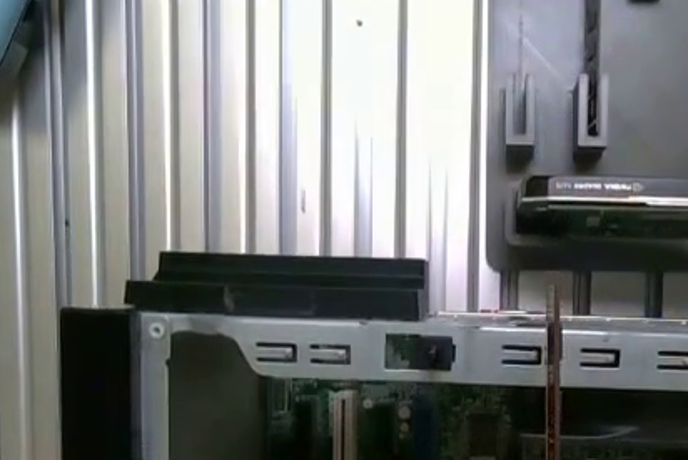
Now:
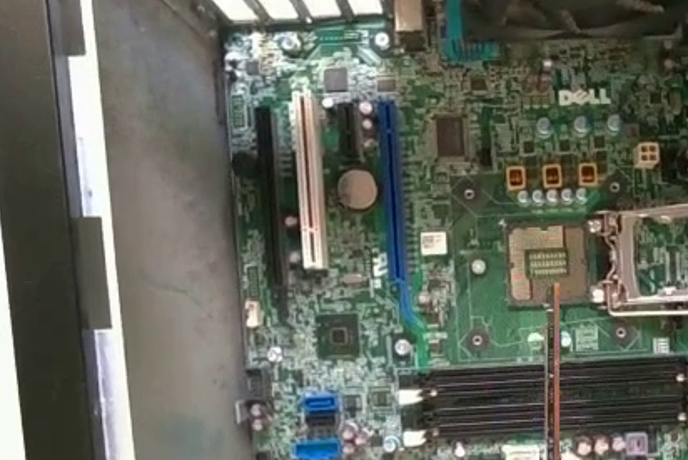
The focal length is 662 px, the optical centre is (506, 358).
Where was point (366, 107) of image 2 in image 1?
[405, 412]
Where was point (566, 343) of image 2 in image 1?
out of view
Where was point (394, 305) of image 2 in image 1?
out of view
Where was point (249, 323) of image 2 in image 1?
out of view
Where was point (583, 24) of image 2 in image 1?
hidden
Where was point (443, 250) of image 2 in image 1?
out of view
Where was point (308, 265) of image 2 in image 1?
out of view
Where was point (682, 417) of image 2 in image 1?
out of view
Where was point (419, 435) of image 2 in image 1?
out of view
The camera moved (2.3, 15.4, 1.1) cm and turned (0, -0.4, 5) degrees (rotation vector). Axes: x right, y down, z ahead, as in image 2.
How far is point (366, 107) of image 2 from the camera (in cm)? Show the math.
Same point in image 1: (405, 412)
Lens distortion: small
Without the rotation = (405, 412) rotated by (0, 0.4, -5) degrees = (415, 420)
Shift in y = 420 − 107 = 313 px
Pixels from centre = 420 − 358 = 62 px
Depth = (focal length × move down − pixels from centre × move ahead) / shift = (662 × 15.4 − 62 × 1.1) / 313 = (10194.8 − 68.2) / 313 = 10126.6 / 313 = 32.4 cm
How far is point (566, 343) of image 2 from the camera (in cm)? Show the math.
Same point in image 1: out of view, so can't triangulate
Depth ≈ 33.9 cm
